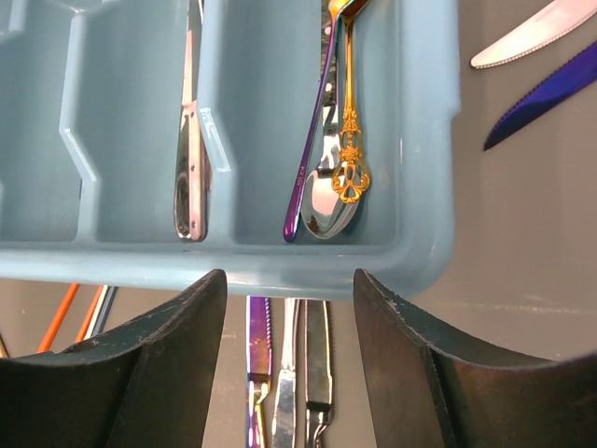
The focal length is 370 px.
Check whether the distance from the camera to point (432,181) is below 0.08 metres. Answer yes or no.
No

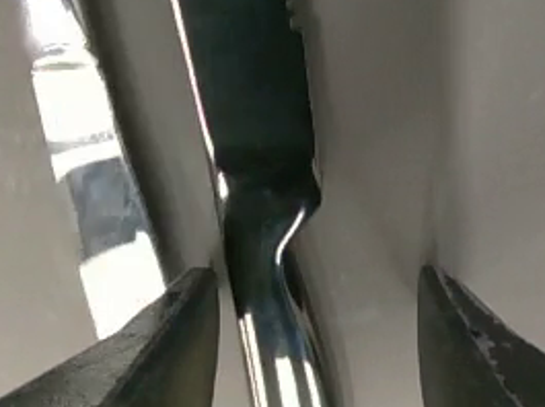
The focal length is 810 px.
Check whether the distance from the camera to point (200,260) is below 0.4 metres. Answer yes or no.
Yes

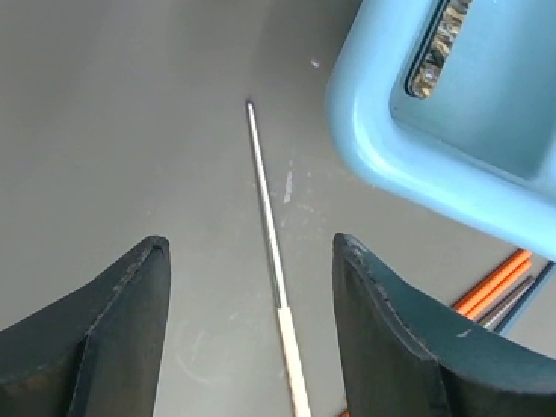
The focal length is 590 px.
Check whether the distance from the camera to point (171,311) is below 0.2 metres. Answer yes or no.
No

